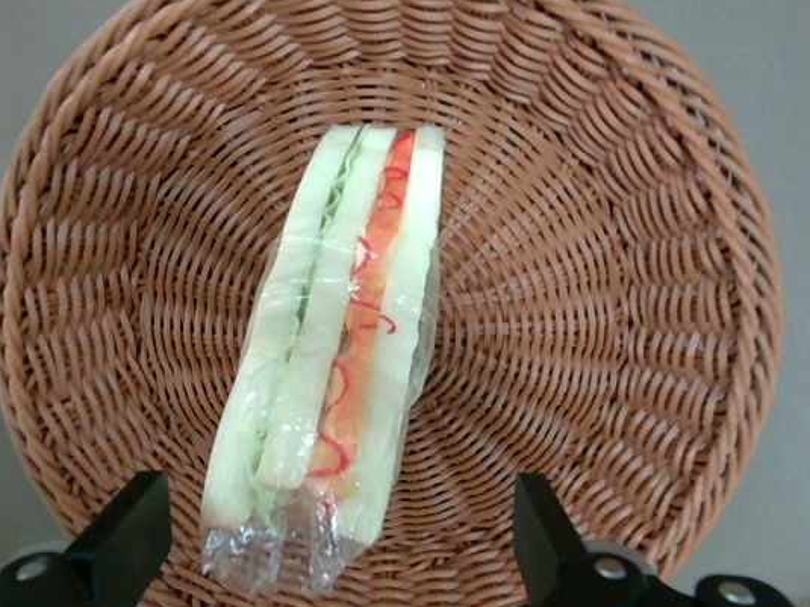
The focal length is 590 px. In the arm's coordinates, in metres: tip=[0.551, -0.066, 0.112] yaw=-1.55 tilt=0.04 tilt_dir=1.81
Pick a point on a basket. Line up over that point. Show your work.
Basket: at (613, 301)
Going straight down, the gripper lands at: (346, 481)
Offset right in the image: about 0.105 m
Offset up in the image: about 0.031 m
Image right, in the arm's axes = (cos(yaw), sin(yaw)) = (cos(-1.55), sin(-1.55)) = (0.021, -1.000)
Image up, in the arm's axes = (-sin(yaw), cos(yaw)) = (1.000, 0.021)
Move = offset right * image right + offset up * image up = 0.105 * (0.021, -1.000) + 0.031 * (1.000, 0.021) = (0.033, -0.104) m
Target = tip + move = (0.551, -0.066) + (0.033, -0.104) = (0.584, -0.170) m
Distance to move = sqrt(0.033^2 + (-0.104)^2) = 0.109 m
Lined up already (within 0.02 m)? 0.109 >= 0.02, so no
